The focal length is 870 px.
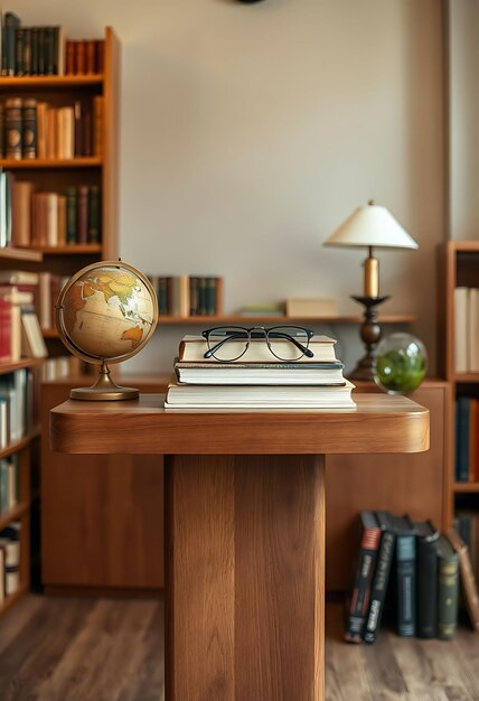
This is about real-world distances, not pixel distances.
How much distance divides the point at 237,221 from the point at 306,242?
30 cm

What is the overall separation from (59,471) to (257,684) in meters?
1.80

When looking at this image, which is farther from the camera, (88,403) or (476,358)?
(476,358)

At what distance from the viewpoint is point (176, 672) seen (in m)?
1.65

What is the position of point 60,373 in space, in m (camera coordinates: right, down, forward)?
(-0.74, 0.10, 3.63)

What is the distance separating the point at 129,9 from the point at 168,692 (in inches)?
115

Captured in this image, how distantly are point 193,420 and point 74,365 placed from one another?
2.37 metres

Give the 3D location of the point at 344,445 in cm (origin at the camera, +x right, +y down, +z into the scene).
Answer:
(17, 16, 145)

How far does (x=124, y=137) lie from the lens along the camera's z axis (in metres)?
3.71

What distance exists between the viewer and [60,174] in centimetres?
376

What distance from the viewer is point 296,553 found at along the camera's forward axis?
1.66m

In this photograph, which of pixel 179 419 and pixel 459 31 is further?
pixel 459 31

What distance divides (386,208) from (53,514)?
182 cm

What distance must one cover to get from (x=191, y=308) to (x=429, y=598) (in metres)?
1.44

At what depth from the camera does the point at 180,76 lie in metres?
3.69

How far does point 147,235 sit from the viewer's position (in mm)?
3713

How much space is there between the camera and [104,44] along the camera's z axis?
3559 mm

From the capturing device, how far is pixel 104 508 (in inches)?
130

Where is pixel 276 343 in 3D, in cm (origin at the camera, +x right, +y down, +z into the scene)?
(7, -1, 156)

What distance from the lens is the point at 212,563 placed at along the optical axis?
5.42ft

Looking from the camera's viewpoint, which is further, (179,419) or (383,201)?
(383,201)
